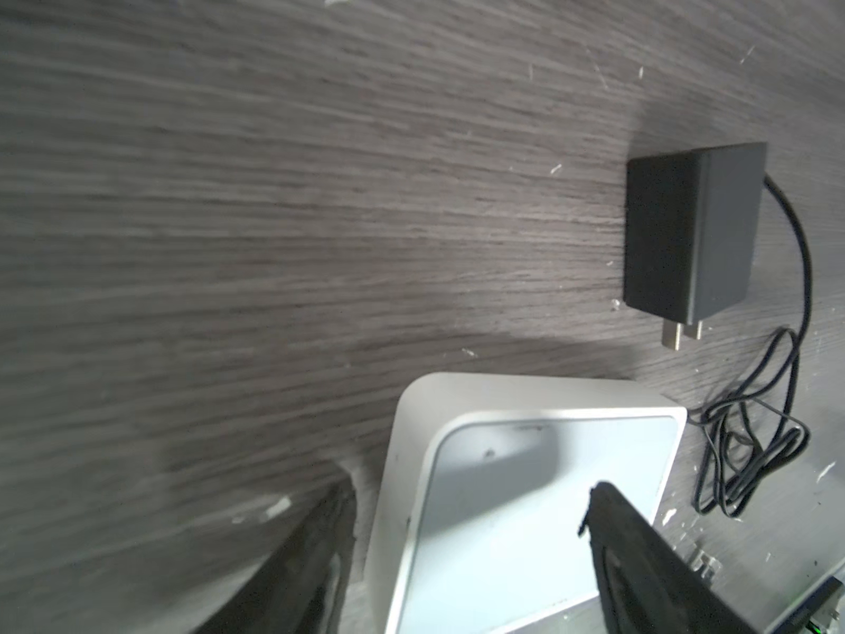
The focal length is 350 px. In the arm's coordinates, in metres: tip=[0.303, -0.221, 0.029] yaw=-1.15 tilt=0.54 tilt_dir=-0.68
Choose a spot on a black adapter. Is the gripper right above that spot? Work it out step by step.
Black adapter: pixel (694, 194)
Going straight down, the gripper lands at: (465, 508)
Offset right in the image ≈ 0.071 m
Offset up in the image ≈ 0.077 m
Image right, in the arm's axes = (cos(yaw), sin(yaw)) = (cos(-1.15), sin(-1.15)) = (0.408, -0.913)
Image up, in the arm's axes = (-sin(yaw), cos(yaw)) = (0.913, 0.408)
Move = offset right × image right + offset up × image up = 0.071 × (0.408, -0.913) + 0.077 × (0.913, 0.408) = (0.099, -0.033) m
Target = tip + move = (0.303, -0.221) + (0.099, -0.033) = (0.402, -0.254) m
Distance to move = √(0.099² + (-0.033)²) = 0.104 m
Lined up (within 0.02 m)? 0.104 ≥ 0.02, so no
